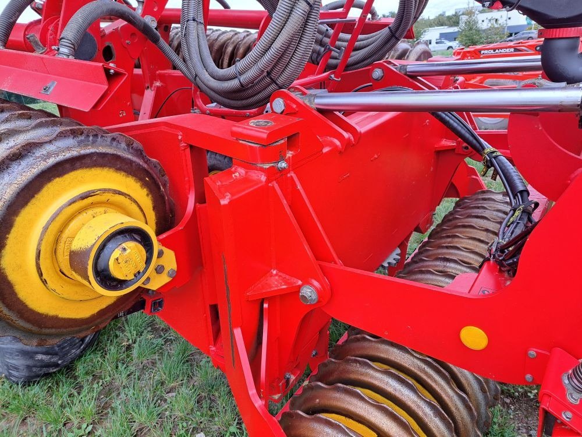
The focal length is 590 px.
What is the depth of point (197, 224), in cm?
190.0
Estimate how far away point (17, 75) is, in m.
2.085
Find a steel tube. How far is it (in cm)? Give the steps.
Pixel: (474, 66)
Edges: (398, 70), (540, 63)
Size in the image = √((540 - 398)² + (70 - 63)²) = 142 px
Physical size ≈ 58.4 cm
Distance from the camera = focal length · physical size / size in the image = 590 · 58.4 / 142 = 242.6 cm
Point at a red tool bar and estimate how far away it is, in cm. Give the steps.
Pixel: (220, 18)
Edges: (160, 17), (263, 18)
Size in the image = √((263 - 160)² + (18 - 17)²) = 103 px
Physical size ≈ 54.8 cm
Distance from the camera = focal length · physical size / size in the image = 590 · 54.8 / 103 = 313.9 cm
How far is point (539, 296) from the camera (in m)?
1.511
